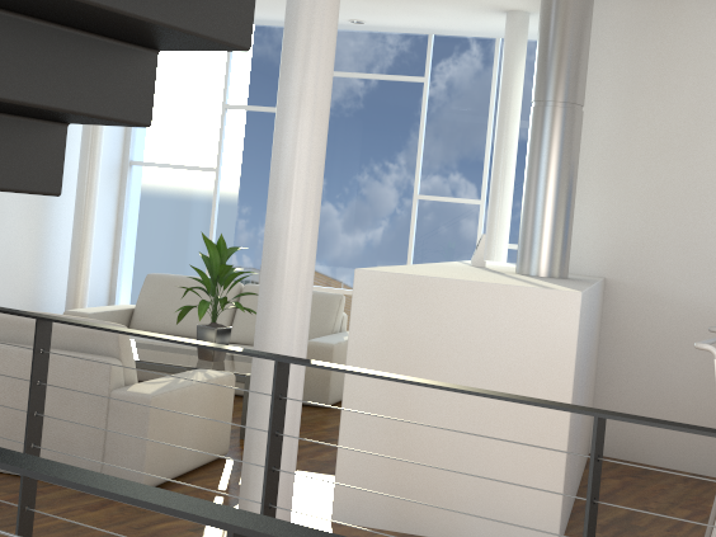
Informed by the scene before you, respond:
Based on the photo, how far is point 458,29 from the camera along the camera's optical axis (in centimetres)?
784

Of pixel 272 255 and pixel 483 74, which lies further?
pixel 483 74

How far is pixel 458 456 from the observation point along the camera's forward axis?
3.67m

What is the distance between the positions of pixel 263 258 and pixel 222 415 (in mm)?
1541

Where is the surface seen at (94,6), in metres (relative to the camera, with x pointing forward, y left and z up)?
(1.93, 0.45, 0.45)

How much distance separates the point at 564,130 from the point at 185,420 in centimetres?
190

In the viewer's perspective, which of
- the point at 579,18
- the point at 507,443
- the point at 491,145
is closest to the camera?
the point at 507,443

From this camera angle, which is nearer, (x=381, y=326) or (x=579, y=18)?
(x=381, y=326)

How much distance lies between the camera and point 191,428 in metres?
4.21

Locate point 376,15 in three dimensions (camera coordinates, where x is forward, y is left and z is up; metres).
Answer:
(7.62, -0.13, 1.72)

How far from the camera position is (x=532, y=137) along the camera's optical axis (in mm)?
4639

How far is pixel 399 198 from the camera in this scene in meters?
8.26

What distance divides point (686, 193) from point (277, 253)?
2728 mm

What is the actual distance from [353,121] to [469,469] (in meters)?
5.01

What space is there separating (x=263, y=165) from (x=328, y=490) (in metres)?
4.65

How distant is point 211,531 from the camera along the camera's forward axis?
140 inches

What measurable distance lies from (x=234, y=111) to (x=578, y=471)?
4.92 metres

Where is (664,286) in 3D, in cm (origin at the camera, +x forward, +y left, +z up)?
(520, -143, -8)

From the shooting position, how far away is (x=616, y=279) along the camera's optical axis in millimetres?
5317

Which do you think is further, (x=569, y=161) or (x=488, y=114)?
(x=488, y=114)

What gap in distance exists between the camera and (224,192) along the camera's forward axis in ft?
28.2

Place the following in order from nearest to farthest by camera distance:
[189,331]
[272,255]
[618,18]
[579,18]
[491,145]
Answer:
1. [272,255]
2. [579,18]
3. [618,18]
4. [189,331]
5. [491,145]

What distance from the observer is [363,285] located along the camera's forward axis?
12.3ft
